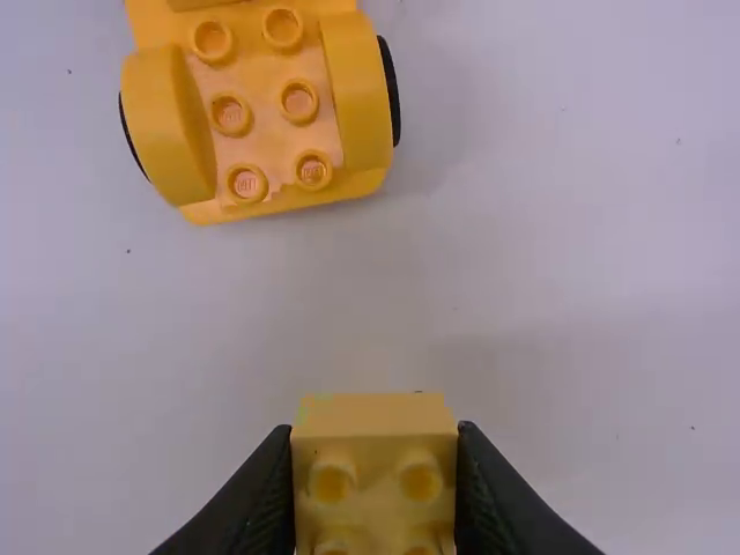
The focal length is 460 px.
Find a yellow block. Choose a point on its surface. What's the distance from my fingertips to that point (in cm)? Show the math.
Where the fingertips would meet: at (374, 449), depth ~ 9.5 cm
Yellow block: at (256, 101), depth ~ 10.3 cm
Ahead = object depth - fingertip depth = 10.3 - 9.5 = 0.8 cm
Right of the fingertips ~ -2.7 cm
Down from the fingertips ~ -7.6 cm
Distance = sqrt(ahead**2 + right**2 + down**2) = sqrt(0.8**2 + (-2.7)**2 + (-7.6)**2) = 8.1 cm
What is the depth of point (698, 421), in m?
0.150
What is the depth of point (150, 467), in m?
0.138
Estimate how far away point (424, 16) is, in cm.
12.3
